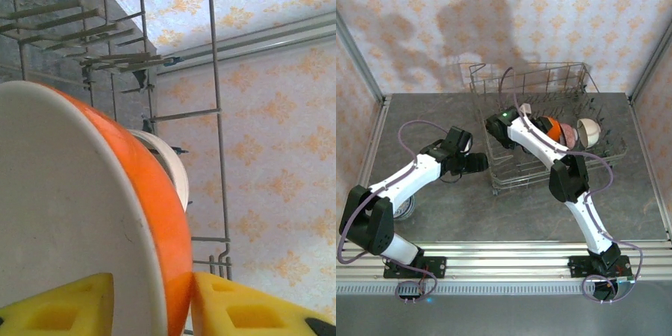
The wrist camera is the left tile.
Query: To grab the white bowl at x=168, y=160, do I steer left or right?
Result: Right.
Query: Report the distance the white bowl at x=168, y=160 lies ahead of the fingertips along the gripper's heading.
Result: 166 mm.
